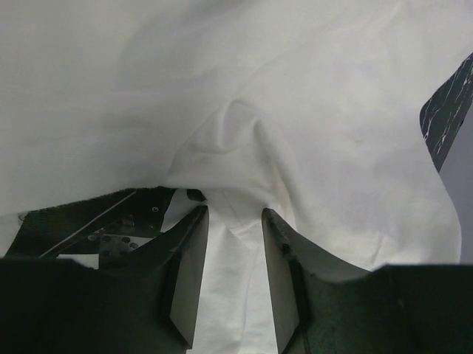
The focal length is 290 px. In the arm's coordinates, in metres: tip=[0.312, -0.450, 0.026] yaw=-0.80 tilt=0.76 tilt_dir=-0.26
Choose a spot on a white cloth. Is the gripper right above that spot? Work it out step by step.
White cloth: at (281, 105)
Spot straight below the gripper: (228, 212)
Offset right in the picture ~ 0.029 m
Offset up in the picture ~ 0.053 m
Picture right, in the arm's axes = (cos(yaw), sin(yaw)) = (cos(-0.80), sin(-0.80)) = (0.697, -0.717)
Picture up, in the arm's axes = (-sin(yaw), cos(yaw)) = (0.717, 0.697)
Move = offset right * picture right + offset up * picture up = 0.029 * (0.697, -0.717) + 0.053 * (0.717, 0.697) = (0.058, 0.016) m
Target = tip + move = (0.312, -0.450) + (0.058, 0.016) = (0.370, -0.434) m
Length of the move = sqrt(0.058**2 + 0.016**2) = 0.060 m
Lined up (within 0.02 m)? 0.060 >= 0.02, so no
